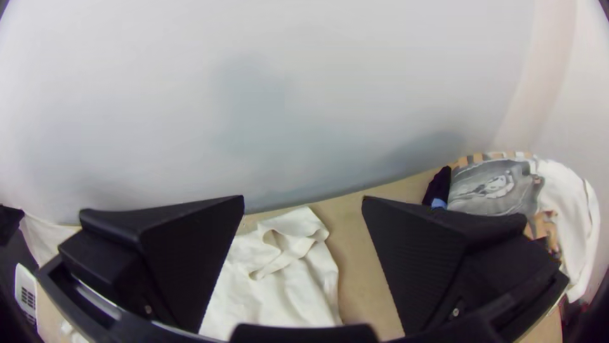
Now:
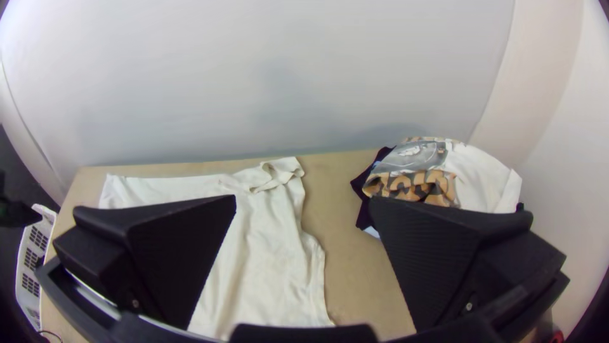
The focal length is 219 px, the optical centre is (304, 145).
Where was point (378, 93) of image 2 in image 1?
[415, 96]
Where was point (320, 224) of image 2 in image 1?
[370, 311]
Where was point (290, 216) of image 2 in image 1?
[323, 308]
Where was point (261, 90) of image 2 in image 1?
[241, 114]
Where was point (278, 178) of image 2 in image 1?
[291, 250]
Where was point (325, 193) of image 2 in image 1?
[367, 261]
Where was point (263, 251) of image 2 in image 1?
out of view
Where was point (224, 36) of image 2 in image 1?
[166, 29]
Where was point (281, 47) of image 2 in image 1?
[269, 35]
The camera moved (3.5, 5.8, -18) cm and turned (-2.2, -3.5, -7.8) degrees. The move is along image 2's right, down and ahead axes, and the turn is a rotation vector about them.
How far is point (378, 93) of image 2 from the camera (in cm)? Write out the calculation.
Same point in image 1: (415, 96)
Lens distortion: too large to triangulate
Estimated depth ≈ 48.1 cm
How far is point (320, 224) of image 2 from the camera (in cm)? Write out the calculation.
Same point in image 1: (370, 311)
Lens distortion: too large to triangulate
Estimated depth ≈ 38.4 cm
